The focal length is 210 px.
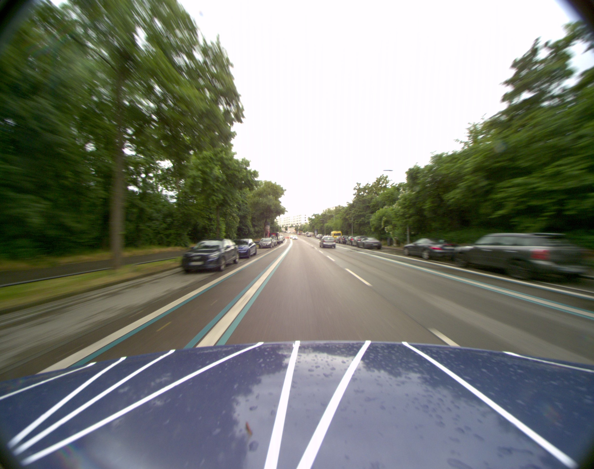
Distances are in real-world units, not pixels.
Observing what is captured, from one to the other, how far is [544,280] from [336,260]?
8564mm

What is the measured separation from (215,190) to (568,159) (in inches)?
787

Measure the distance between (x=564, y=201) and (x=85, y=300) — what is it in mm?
17914

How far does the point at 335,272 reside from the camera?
29.7 ft

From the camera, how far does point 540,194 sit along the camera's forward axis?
9.73 meters

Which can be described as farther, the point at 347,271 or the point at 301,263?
the point at 301,263

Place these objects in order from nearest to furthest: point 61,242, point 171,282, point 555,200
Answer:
point 171,282 < point 555,200 < point 61,242

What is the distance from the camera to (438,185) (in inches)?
697

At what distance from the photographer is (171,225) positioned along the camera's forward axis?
77.4 ft

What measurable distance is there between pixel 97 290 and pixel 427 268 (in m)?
12.8

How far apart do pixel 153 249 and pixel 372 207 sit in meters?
31.6

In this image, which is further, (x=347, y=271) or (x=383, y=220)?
(x=383, y=220)

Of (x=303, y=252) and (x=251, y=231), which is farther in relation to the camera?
(x=251, y=231)

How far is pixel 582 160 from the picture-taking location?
8770 millimetres

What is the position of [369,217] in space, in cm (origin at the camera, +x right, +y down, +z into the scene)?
(1230, -332, 3606)

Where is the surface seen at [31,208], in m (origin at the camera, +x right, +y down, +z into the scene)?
(-11.58, -1.21, 9.07)

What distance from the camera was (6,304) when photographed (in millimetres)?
4876

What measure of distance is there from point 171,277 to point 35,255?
6898mm

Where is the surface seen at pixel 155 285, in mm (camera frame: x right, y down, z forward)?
(-5300, 1814, 7740)

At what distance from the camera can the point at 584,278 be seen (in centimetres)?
625

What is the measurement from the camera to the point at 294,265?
11.6 meters

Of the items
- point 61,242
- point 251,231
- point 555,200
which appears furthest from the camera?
point 251,231

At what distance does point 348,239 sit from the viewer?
1350 inches
